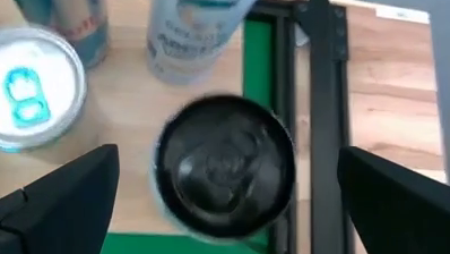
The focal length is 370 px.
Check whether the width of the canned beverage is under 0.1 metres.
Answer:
yep
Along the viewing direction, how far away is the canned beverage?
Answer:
approx. 0.134 metres
